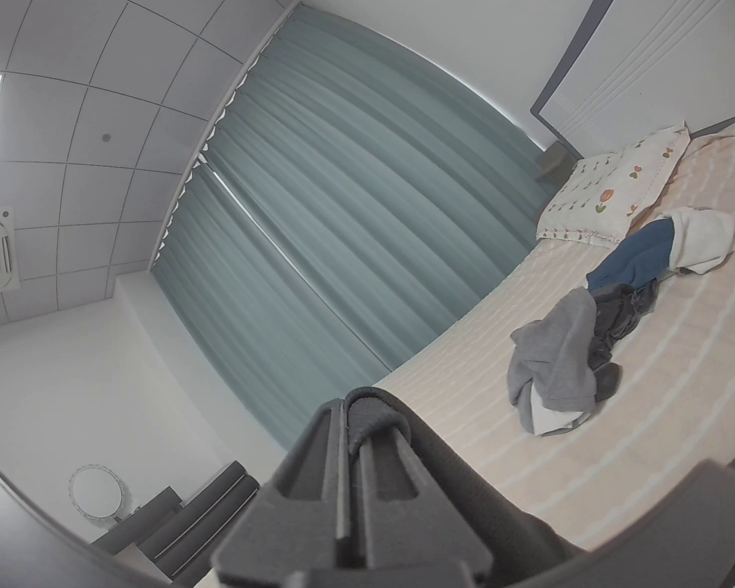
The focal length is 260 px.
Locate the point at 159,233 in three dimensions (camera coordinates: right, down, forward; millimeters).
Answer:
(-2315, -636, 2282)

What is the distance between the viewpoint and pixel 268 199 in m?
1.819

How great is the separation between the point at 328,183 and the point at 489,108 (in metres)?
1.150

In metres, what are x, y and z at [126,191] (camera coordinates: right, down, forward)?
(-2.108, -0.857, 1.581)

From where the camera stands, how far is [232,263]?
2072mm

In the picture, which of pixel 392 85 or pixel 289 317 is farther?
pixel 289 317

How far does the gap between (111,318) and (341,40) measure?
142.72 inches

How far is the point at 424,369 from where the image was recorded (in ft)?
3.650

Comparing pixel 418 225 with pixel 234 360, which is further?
pixel 234 360

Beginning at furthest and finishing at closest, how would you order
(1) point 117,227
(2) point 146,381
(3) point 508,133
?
(2) point 146,381 > (1) point 117,227 > (3) point 508,133

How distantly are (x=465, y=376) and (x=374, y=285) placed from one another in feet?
3.415

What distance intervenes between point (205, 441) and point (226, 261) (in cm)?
184.9

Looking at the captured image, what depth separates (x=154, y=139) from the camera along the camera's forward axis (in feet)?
4.774

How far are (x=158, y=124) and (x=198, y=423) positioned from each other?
2747mm

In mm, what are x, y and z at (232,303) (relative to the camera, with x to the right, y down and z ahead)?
(-1237, 110, 2183)

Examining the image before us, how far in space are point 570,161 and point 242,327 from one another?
265.1 cm

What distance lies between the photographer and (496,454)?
1.392 feet

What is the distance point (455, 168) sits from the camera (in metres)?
1.412

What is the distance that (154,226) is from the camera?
2.154m

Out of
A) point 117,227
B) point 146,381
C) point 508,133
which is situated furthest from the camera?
point 146,381

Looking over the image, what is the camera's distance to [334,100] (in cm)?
148.4

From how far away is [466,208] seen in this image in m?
1.451

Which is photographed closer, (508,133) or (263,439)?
(508,133)
